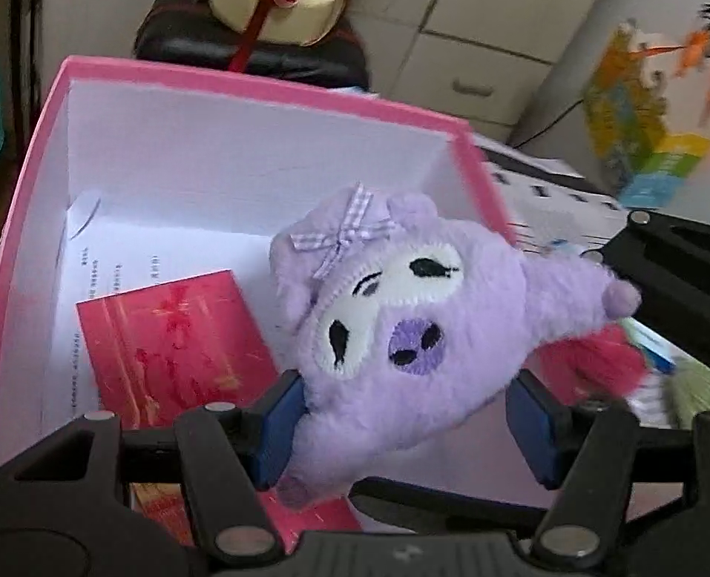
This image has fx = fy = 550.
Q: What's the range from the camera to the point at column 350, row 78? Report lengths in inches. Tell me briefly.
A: Somewhere near 31.2 in.
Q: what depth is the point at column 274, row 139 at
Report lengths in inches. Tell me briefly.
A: The camera is 10.6 in from the point at column 274, row 139.
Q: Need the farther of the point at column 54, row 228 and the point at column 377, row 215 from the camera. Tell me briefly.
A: The point at column 54, row 228 is the more distant one.
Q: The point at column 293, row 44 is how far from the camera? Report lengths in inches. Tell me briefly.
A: Looks like 29.1 in.
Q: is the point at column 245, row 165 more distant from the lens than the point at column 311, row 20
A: Nope.
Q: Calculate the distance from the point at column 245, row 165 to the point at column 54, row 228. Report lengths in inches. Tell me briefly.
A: They're about 4.1 in apart.
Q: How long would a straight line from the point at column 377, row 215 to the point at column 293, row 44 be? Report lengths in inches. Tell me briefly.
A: 25.7 in
